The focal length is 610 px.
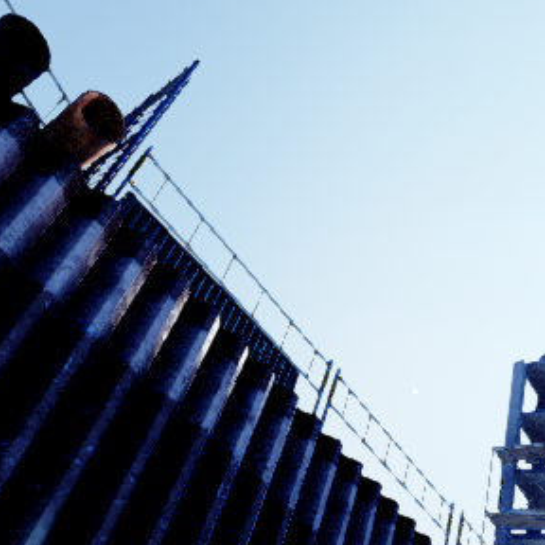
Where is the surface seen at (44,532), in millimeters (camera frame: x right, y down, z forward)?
(-1744, 1987, 4282)

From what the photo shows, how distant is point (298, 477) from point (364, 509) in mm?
1477

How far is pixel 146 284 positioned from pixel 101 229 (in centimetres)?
72

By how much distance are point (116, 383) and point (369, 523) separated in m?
4.14

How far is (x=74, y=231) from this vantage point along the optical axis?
17.9 feet

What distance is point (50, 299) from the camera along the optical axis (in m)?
4.98

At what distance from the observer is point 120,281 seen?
5.60 m

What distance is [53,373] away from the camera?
4.81m

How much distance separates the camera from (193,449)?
5635 mm

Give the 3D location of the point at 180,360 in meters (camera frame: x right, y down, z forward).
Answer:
(-0.92, 0.90, 5.90)

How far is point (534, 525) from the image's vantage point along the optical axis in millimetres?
29118

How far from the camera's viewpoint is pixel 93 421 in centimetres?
493

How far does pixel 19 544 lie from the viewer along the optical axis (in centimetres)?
414

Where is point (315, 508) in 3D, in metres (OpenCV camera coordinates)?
(0.50, 2.79, 6.77)

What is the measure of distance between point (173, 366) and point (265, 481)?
1658 mm

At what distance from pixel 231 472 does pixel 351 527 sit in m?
2.37

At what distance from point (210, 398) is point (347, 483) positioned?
2.52 m

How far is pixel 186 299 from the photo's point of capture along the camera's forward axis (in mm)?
6360
